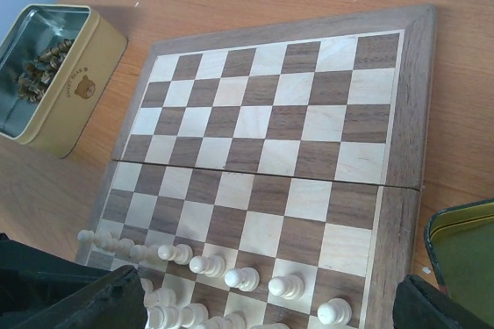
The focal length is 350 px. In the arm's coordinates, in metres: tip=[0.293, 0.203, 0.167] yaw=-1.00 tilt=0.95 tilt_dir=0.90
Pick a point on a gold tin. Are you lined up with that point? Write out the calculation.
Gold tin: at (50, 125)
Going straight down, the gripper lands at: (363, 298)
Error right in the image ≈ -0.331 m
Error up in the image ≈ 0.188 m
Image right, in the arm's axes = (cos(yaw), sin(yaw)) = (cos(-1.00), sin(-1.00)) = (0.540, -0.841)
Image up, in the arm's axes = (-sin(yaw), cos(yaw)) = (0.841, 0.540)
Move = error right · image right + error up · image up = -0.331 · (0.540, -0.841) + 0.188 · (0.841, 0.540) = (-0.021, 0.380) m
Goal = tip + move = (0.293, 0.203) + (-0.021, 0.380) = (0.272, 0.583) m
Distance to move = √((-0.021)² + 0.380²) = 0.381 m
Lined up (within 0.02 m)? 0.381 ≥ 0.02, so no
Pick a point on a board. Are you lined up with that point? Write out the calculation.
Board: at (264, 140)
Going straight down, the gripper lands at: (363, 298)
Error right in the image ≈ -0.065 m
Error up in the image ≈ 0.118 m
Image right, in the arm's axes = (cos(yaw), sin(yaw)) = (cos(-1.00), sin(-1.00)) = (0.540, -0.841)
Image up, in the arm's axes = (-sin(yaw), cos(yaw)) = (0.841, 0.540)
Move = error right · image right + error up · image up = -0.065 · (0.540, -0.841) + 0.118 · (0.841, 0.540) = (0.064, 0.118) m
Goal = tip + move = (0.293, 0.203) + (0.064, 0.118) = (0.357, 0.321) m
Distance to move = √(0.064² + 0.118²) = 0.134 m
Lined up (within 0.02 m)? 0.134 ≥ 0.02, so no
